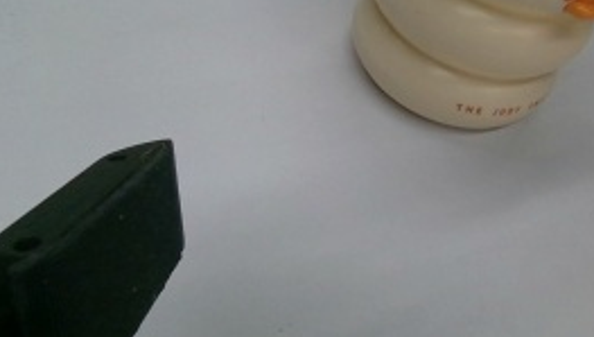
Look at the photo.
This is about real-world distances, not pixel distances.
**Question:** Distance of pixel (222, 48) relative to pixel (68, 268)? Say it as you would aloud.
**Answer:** One hundred seventy-six millimetres.

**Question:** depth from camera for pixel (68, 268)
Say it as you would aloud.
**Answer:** Sixty-seven millimetres.

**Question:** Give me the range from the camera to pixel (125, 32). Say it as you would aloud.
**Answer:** Two hundred twenty-six millimetres.

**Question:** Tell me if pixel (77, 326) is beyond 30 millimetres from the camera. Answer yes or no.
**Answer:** Yes.

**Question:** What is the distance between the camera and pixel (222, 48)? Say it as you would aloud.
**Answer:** Two hundred twenty-nine millimetres.

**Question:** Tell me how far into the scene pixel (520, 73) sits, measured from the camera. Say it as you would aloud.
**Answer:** One hundred eighty-four millimetres.

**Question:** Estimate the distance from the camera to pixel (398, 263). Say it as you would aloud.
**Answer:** One hundred seventy-seven millimetres.

